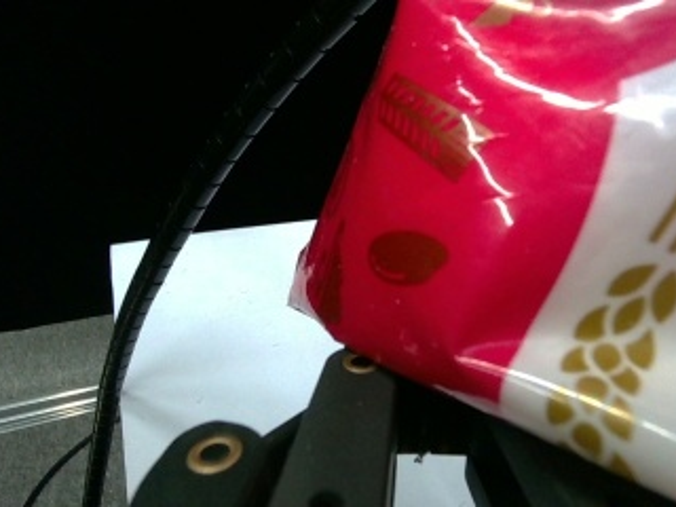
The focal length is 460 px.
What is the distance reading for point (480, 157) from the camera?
62mm

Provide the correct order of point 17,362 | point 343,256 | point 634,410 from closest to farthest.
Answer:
point 634,410 → point 343,256 → point 17,362

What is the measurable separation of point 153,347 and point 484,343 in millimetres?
268

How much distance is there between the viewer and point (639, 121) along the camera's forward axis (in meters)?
0.053

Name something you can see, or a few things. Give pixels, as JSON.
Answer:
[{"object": "black cable", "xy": [193, 222]}]

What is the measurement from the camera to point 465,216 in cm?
6.3

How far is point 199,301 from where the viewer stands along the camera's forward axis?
0.336m

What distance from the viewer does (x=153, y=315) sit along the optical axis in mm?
318

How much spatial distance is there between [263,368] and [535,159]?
0.243 meters

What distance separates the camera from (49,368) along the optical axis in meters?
1.206

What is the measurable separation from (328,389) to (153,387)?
22.1cm

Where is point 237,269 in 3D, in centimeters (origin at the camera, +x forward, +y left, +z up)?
(37.4, 8.0, -1.3)

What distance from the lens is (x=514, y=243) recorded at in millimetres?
59

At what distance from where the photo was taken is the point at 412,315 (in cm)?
6.9

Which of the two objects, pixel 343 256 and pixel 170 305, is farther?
pixel 170 305

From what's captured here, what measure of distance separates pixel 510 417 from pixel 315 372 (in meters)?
0.221

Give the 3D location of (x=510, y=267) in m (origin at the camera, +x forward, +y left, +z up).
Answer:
(0.060, -0.023, -0.002)
